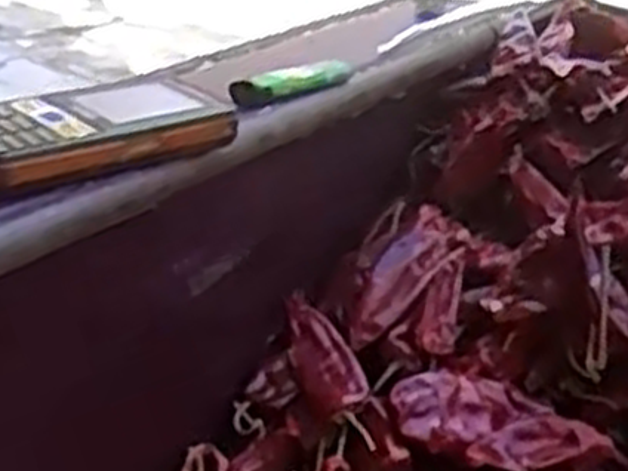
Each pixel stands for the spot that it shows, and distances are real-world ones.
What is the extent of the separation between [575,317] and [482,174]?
0.137 meters

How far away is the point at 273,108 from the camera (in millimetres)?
607

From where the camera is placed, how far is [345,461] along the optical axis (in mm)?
646

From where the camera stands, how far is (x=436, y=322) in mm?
680

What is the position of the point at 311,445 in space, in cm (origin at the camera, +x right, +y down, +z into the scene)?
(-0.1, 11.8, 66.2)

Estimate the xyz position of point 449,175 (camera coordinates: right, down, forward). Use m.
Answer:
(0.085, -0.038, 0.733)

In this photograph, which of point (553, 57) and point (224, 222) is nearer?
point (224, 222)

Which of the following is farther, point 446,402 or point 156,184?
point 446,402

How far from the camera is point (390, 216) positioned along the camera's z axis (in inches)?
29.55

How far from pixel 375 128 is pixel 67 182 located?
25.7cm

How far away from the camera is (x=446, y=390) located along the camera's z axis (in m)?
0.655

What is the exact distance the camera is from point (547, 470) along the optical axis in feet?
2.058

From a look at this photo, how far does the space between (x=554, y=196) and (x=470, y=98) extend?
0.106 meters

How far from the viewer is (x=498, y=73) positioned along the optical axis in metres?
0.786

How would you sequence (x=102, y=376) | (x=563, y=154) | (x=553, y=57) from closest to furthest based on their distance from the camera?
1. (x=102, y=376)
2. (x=563, y=154)
3. (x=553, y=57)

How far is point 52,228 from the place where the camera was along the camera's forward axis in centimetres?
46.9

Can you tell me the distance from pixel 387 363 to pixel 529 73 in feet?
0.734

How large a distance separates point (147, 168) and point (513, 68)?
1.157 ft

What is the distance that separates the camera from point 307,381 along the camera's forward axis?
67.7 cm

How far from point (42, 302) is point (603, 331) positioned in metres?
0.305

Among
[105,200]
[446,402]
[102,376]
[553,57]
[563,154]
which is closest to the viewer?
[105,200]

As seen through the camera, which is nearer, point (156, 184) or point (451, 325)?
point (156, 184)

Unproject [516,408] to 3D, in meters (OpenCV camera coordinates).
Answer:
(0.113, 0.096, 0.654)
